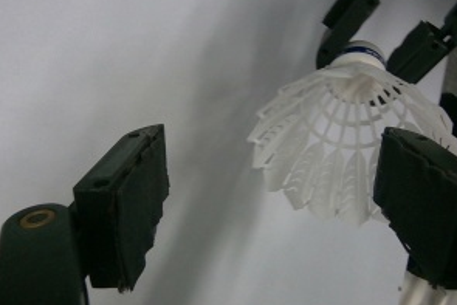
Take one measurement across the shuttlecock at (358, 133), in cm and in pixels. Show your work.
Actual size ≈ 6.3 cm
Endpoints: (281, 190), (417, 90)
Apparent size = √((417 - 281)² + (190 - 90)²) = 169 px
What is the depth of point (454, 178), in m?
0.070
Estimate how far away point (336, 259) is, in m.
0.200
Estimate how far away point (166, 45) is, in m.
0.217
